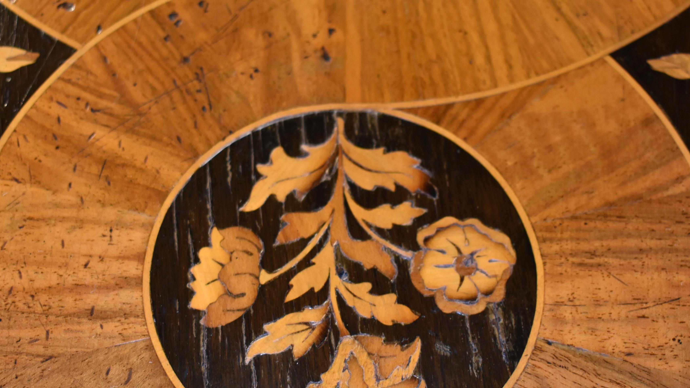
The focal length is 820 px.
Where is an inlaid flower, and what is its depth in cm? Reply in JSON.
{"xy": [360, 387], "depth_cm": 30.7}
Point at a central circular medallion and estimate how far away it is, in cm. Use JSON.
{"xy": [341, 285], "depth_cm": 31.6}
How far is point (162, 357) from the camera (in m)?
0.308
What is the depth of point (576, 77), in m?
0.331
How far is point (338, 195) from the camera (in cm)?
32.4
